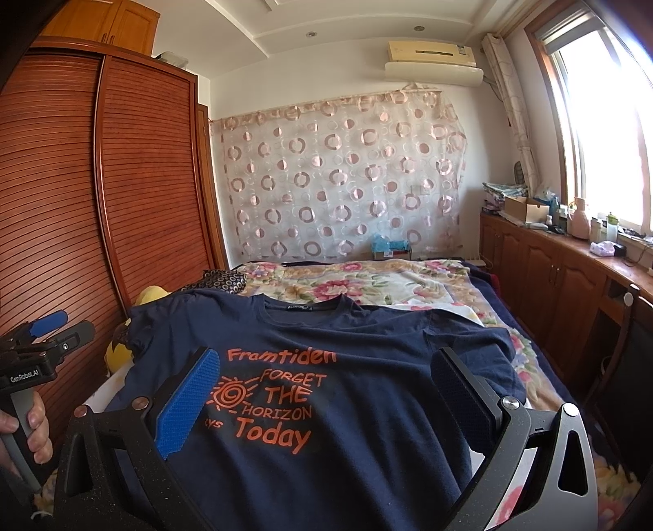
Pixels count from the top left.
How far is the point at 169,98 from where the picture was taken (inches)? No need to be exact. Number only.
35

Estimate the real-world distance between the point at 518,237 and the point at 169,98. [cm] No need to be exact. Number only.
223

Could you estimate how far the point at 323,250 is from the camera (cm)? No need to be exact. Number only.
221

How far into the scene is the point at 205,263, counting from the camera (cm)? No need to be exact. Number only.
135

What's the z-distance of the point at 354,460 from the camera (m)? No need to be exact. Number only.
0.19

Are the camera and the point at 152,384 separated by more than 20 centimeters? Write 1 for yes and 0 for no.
1

